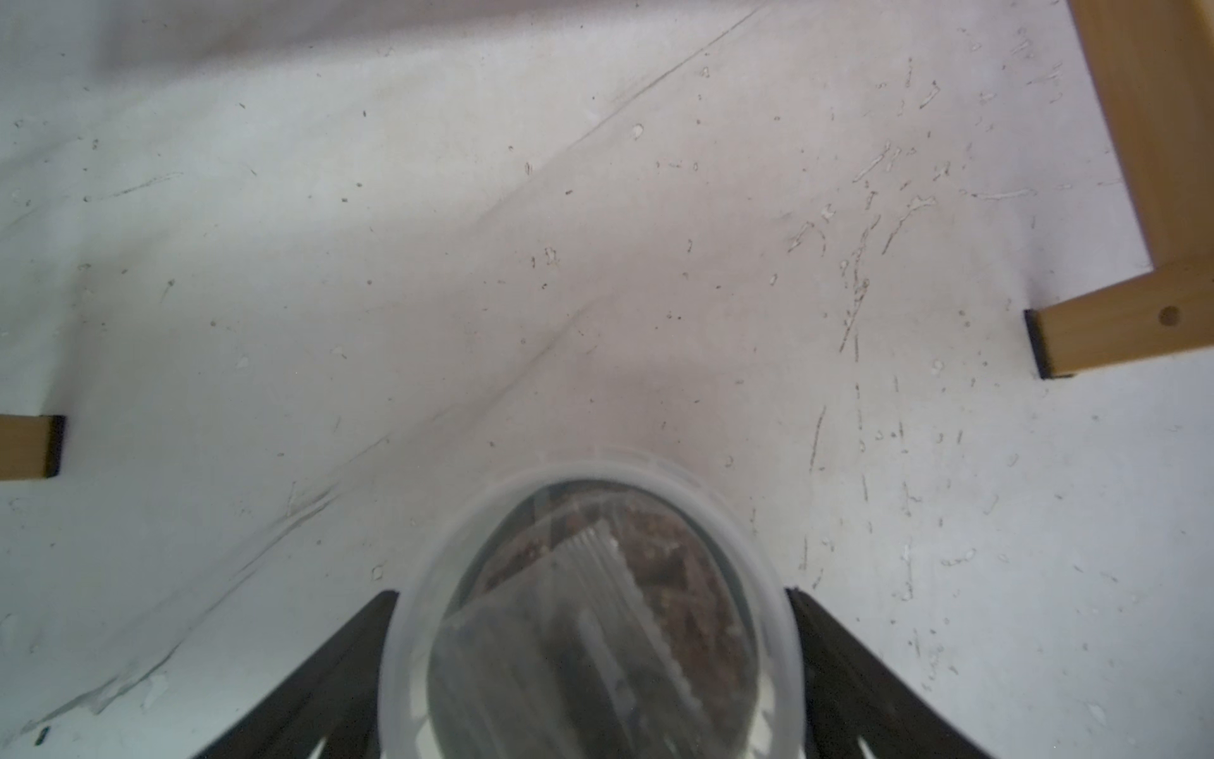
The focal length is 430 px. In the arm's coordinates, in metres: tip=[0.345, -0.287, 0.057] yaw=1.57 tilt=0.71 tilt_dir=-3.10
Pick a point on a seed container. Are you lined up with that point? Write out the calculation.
Seed container: at (590, 625)
Where the gripper would land if lowered straight down: (597, 615)
Gap right in the image: about 0.000 m
Gap up in the image: about 0.004 m
Image right, in the arm's axes = (cos(yaw), sin(yaw)) = (cos(1.57), sin(1.57)) = (0.001, 1.000)
Image up, in the arm's axes = (-sin(yaw), cos(yaw)) = (-1.000, 0.001)
Move = gap right * image right + gap up * image up = 0.000 * (0.001, 1.000) + 0.004 * (-1.000, 0.001) = (-0.004, 0.000) m
Target = tip + move = (0.345, -0.287) + (-0.004, 0.000) = (0.341, -0.287) m
Distance to move = sqrt((-0.004)^2 + 0.000^2) = 0.004 m
Lined up (within 0.02 m)? 0.004 < 0.02, so yes
